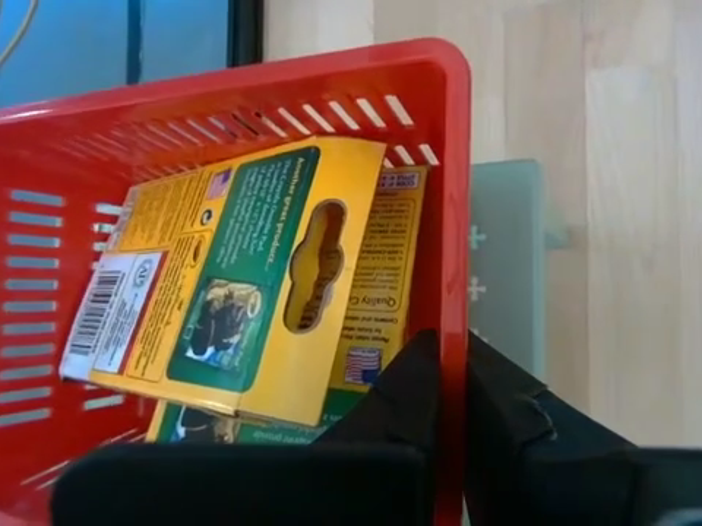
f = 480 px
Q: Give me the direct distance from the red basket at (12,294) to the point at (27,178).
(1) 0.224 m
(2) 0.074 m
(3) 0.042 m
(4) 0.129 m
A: 3
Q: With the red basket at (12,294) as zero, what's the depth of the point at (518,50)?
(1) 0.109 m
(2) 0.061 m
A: 1
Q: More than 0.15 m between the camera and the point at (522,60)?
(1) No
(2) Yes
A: 2
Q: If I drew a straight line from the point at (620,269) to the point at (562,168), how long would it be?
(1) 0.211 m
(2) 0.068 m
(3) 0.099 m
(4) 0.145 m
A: 2
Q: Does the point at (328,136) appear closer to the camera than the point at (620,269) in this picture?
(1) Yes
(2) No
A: 1
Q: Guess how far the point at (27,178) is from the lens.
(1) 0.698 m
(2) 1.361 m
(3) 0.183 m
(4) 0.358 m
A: 3
